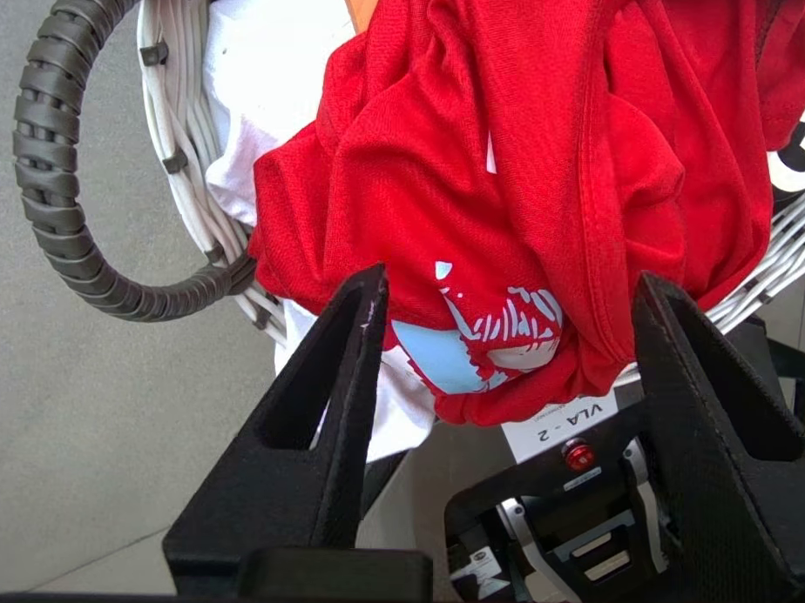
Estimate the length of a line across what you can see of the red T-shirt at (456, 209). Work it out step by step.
Actual span ≈ 19.8 cm
Edges: (257, 209), (772, 209)
Span in pixels = 772 − 257 = 515 px
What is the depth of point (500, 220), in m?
0.183
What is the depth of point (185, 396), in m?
0.631
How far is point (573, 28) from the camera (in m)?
0.172
